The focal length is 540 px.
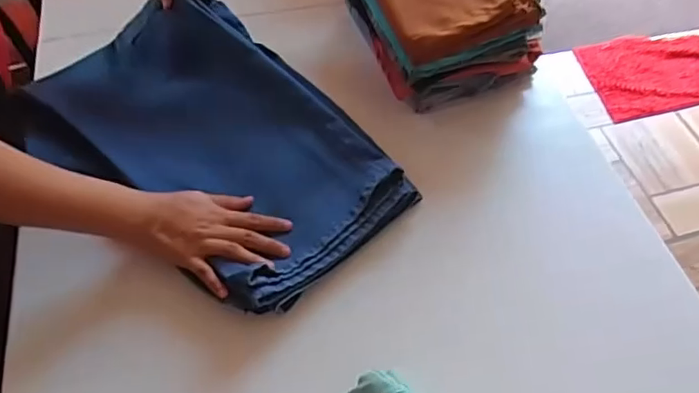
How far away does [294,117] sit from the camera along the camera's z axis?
721 mm

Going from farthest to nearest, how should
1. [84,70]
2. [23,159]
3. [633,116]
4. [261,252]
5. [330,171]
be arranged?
[633,116] > [84,70] > [330,171] > [261,252] > [23,159]

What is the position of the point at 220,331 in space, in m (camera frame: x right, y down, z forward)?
(-0.143, 0.152, 0.636)

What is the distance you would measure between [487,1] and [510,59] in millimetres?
90

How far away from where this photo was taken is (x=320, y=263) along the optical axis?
0.61m

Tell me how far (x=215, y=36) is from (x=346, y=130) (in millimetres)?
225

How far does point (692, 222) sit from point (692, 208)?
0.167 feet

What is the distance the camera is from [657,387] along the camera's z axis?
59.7cm

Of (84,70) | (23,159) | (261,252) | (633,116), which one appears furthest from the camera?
(633,116)

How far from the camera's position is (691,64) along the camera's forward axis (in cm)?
182.4

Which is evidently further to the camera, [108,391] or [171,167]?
[171,167]

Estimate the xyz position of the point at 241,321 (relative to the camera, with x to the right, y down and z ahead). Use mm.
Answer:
(-121, 143, 642)

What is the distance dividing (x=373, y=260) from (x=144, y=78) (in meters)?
0.40

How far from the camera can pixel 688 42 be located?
1.91 meters

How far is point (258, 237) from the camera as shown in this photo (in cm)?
62.5

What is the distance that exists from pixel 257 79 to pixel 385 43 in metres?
0.18

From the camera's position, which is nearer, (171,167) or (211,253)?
(211,253)

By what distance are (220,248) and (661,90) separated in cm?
172.2

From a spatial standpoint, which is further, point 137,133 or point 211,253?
point 137,133

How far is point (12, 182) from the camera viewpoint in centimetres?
54.2

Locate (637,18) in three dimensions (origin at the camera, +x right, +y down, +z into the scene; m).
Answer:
(1.161, -0.717, 2.072)

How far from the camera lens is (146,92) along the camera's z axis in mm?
758

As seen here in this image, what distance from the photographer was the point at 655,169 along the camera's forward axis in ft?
5.26
